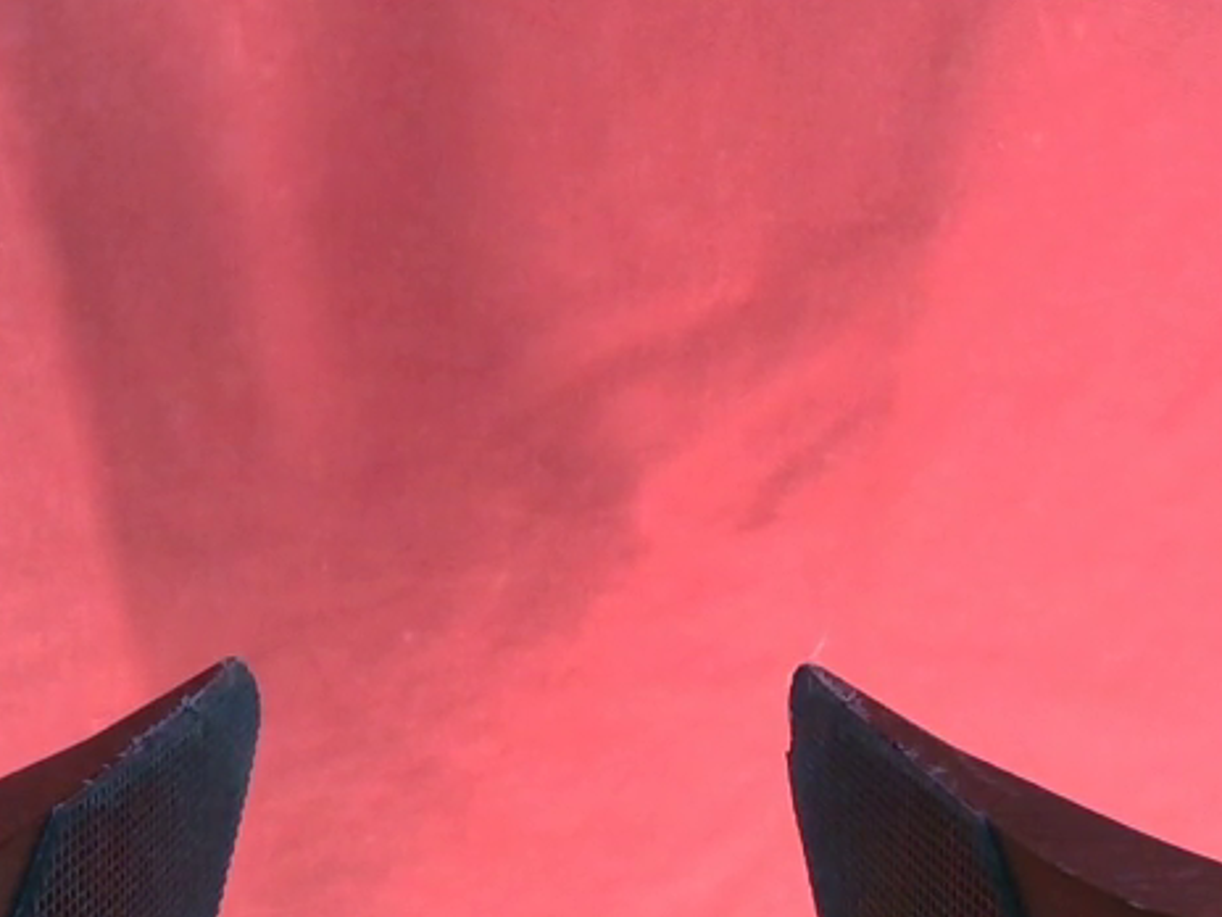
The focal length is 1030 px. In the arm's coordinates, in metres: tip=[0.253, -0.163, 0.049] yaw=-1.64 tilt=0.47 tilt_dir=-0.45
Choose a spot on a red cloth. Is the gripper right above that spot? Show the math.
Red cloth: at (522, 333)
Going straight down, the gripper lands at: (478, 578)
Gap right in the picture ≈ 0.008 m
Gap up in the picture ≈ 0.045 m
Picture right, in the arm's axes = (cos(yaw), sin(yaw)) = (cos(-1.64), sin(-1.64)) = (-0.069, -0.998)
Picture up, in the arm's axes = (-sin(yaw), cos(yaw)) = (0.998, -0.069)
Move = gap right × picture right + gap up × picture up = 0.008 × (-0.069, -0.998) + 0.045 × (0.998, -0.069) = (0.044, -0.011) m
New position = tip + move = (0.253, -0.163) + (0.044, -0.011) = (0.297, -0.174) m
Length of the move = √(0.044² + (-0.011)²) = 0.045 m
Lined up (within 0.02 m)? 0.045 ≥ 0.02, so no
